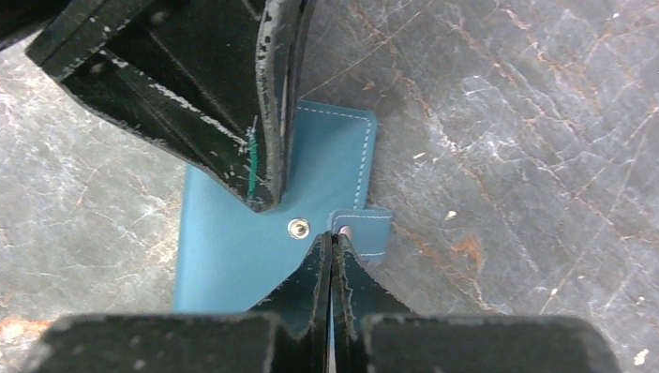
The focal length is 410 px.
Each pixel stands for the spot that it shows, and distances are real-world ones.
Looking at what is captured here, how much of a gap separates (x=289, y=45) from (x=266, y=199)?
0.06m

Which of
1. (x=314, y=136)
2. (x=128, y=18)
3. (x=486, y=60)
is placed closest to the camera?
(x=128, y=18)

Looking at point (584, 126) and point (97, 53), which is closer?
point (97, 53)

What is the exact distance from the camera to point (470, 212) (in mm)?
196

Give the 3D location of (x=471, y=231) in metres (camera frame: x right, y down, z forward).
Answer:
(0.070, 0.022, 0.197)

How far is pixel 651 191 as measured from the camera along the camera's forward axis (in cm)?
20.8

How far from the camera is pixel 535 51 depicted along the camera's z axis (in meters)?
0.19

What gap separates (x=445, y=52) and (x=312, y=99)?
0.213 feet

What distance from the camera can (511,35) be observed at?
0.615ft

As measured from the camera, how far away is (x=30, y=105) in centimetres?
16.5

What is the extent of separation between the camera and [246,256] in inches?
6.56

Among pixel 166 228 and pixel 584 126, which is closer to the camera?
pixel 166 228

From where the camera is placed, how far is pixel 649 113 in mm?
202

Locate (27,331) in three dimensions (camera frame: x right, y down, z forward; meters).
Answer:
(-0.131, 0.063, 0.175)

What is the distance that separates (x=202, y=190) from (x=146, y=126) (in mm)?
42

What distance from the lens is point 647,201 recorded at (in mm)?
208

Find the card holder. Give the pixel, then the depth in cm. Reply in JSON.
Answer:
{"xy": [221, 262], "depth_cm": 16.7}

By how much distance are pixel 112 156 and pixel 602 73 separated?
230mm
